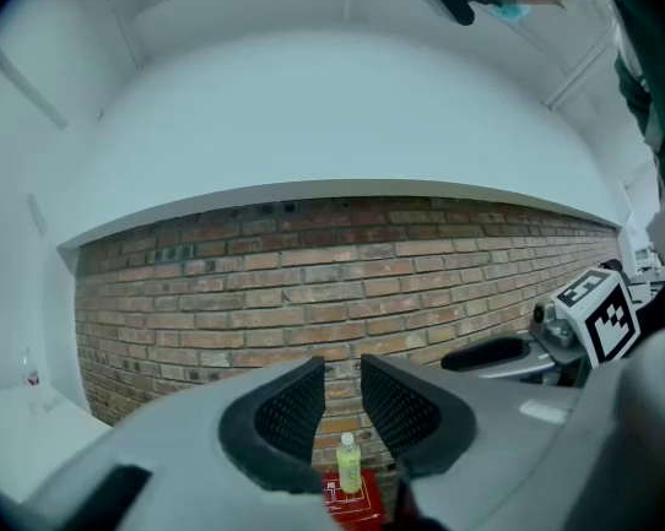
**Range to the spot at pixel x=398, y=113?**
21 inches.

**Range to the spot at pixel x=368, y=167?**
19 inches.

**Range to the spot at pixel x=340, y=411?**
19 inches.

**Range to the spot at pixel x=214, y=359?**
19 inches.

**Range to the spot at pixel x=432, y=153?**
20 inches.

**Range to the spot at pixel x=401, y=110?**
21 inches.

